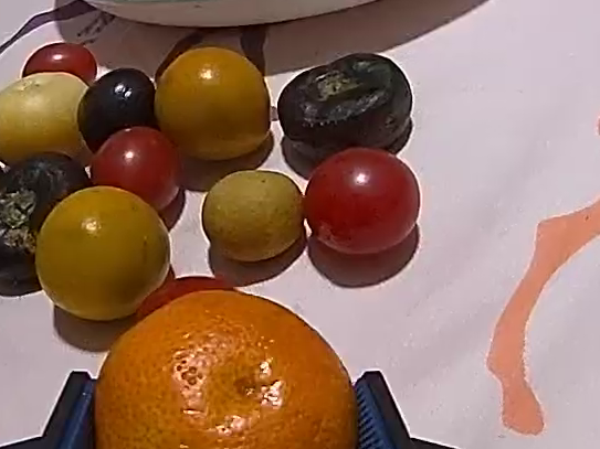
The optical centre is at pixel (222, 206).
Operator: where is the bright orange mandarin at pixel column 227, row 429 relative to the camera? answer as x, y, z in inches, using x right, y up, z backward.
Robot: 0.0, -1.3, -4.1
